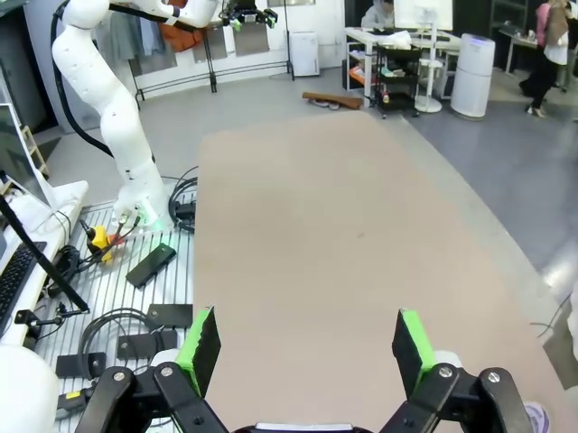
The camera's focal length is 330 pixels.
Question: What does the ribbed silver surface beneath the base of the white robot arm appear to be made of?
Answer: Metal, possibly aluminium

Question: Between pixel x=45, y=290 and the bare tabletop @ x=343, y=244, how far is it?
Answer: about 867mm

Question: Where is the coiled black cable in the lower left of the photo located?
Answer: The coiled black cable is on the ribbed silver surface, to the left of the brown tabletop.

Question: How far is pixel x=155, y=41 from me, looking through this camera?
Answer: about 3276mm

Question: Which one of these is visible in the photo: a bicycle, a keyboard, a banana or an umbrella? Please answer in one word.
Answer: Keyboard

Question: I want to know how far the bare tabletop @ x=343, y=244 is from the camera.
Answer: about 660mm

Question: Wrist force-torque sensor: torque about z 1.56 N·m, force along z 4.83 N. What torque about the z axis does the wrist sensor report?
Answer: The wrist sensor reports a torque of 1.56 N·m about the z axis.

